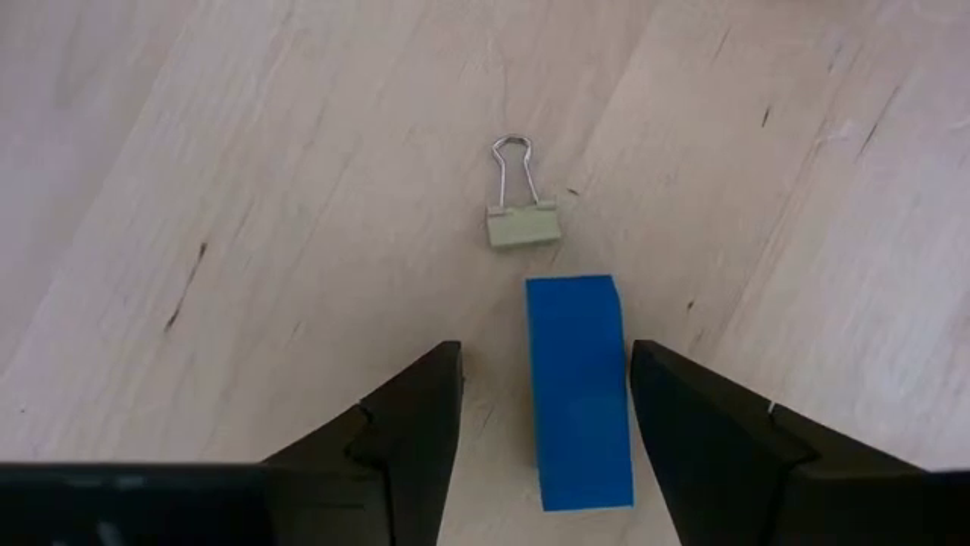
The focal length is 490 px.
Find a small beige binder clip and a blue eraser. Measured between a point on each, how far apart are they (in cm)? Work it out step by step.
Small beige binder clip: at (523, 226), depth: about 10.6 cm
Blue eraser: at (578, 354), depth: about 10.1 cm
Difference in the image plane: about 2.9 cm
Depth difference = 10.6 - 10.1 = 0.5 cm
Straight-line distance = sqrt(difference in the image plane^2 + depth difference^2) = sqrt(2.9^2 + 0.5^2) = 2.9 cm
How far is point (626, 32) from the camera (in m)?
0.108
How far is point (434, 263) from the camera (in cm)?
10.7
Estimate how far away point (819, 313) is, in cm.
11.0
